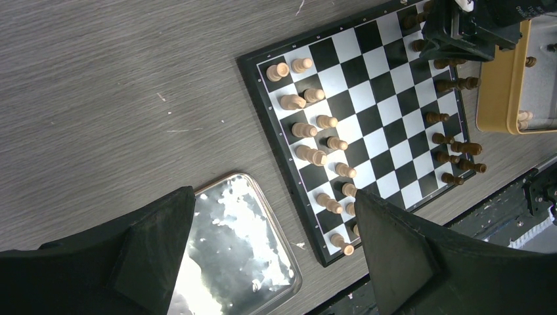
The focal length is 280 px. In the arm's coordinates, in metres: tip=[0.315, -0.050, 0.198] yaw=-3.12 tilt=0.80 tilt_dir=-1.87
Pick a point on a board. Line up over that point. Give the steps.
Board: at (374, 77)
Where the gripper would land: (225, 155)
Error right in the image ~ 0.182 m
Error up in the image ~ 0.094 m
Image right, in the arm's axes = (cos(yaw), sin(yaw)) = (cos(-3.12), sin(-3.12)) = (-1.000, -0.022)
Image up, in the arm's axes = (-sin(yaw), cos(yaw)) = (0.022, -1.000)
Move = error right * image right + error up * image up = 0.182 * (-1.000, -0.022) + 0.094 * (0.022, -1.000) = (-0.180, -0.098) m
Target = tip + move = (0.315, -0.050) + (-0.180, -0.098) = (0.135, -0.148) m
Length of the move = sqrt((-0.180)**2 + (-0.098)**2) = 0.205 m
Lined up to begin with (within 0.02 m)? 0.205 >= 0.02, so no
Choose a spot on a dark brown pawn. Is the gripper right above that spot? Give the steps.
Dark brown pawn: at (447, 178)
Where the gripper would land: (225, 155)
Error right in the image ~ 0.315 m
Error up in the image ~ -0.043 m
Image right, in the arm's axes = (cos(yaw), sin(yaw)) = (cos(-3.12), sin(-3.12)) = (-1.000, -0.022)
Image up, in the arm's axes = (-sin(yaw), cos(yaw)) = (0.022, -1.000)
Move = error right * image right + error up * image up = 0.315 * (-1.000, -0.022) + (-0.043) * (0.022, -1.000) = (-0.316, 0.036) m
Target = tip + move = (0.315, -0.050) + (-0.316, 0.036) = (-0.001, -0.014) m
Length of the move = sqrt((-0.316)**2 + 0.036**2) = 0.318 m
Lined up (within 0.02 m)? 0.318 >= 0.02, so no
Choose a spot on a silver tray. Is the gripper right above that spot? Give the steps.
Silver tray: at (238, 275)
Where the gripper would land: (225, 155)
Error right in the image ~ 0.013 m
Error up in the image ~ -0.149 m
Image right, in the arm's axes = (cos(yaw), sin(yaw)) = (cos(-3.12), sin(-3.12)) = (-1.000, -0.022)
Image up, in the arm's axes = (-sin(yaw), cos(yaw)) = (0.022, -1.000)
Move = error right * image right + error up * image up = 0.013 * (-1.000, -0.022) + (-0.149) * (0.022, -1.000) = (-0.016, 0.149) m
Target = tip + move = (0.315, -0.050) + (-0.016, 0.149) = (0.299, 0.099) m
Length of the move = sqrt((-0.016)**2 + 0.149**2) = 0.150 m
Lined up (within 0.02 m)? 0.150 >= 0.02, so no
